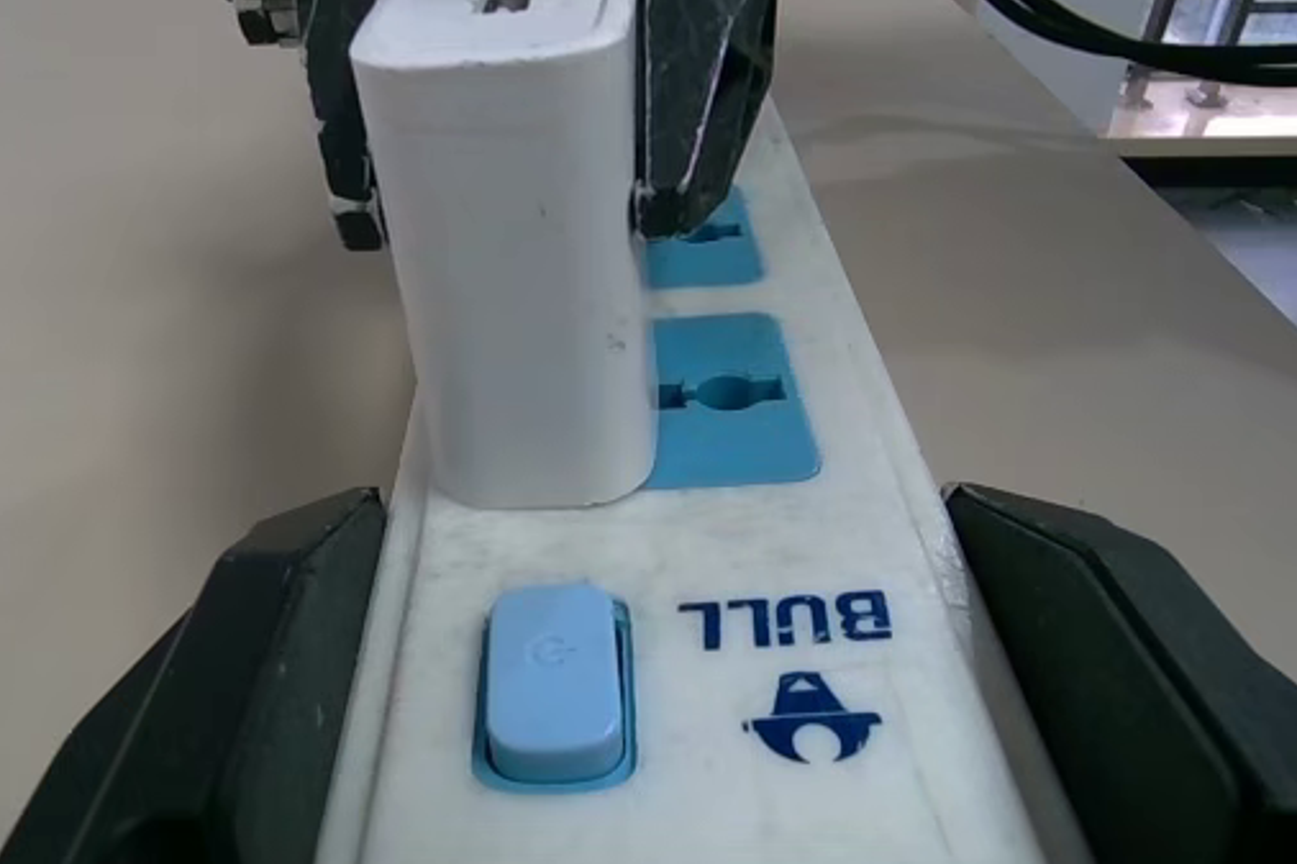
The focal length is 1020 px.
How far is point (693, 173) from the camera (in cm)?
8.8
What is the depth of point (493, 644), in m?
0.08
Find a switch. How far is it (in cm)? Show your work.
Pixel: (554, 708)
Endpoints: (485, 684), (621, 684)
Size in the image = 621 - 485 = 136 px
True size ~ 1.1 cm
Distance from the camera = focal length * true size / size in the image = 1020 * 1.1 / 136 = 8.2 cm
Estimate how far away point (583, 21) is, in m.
0.08
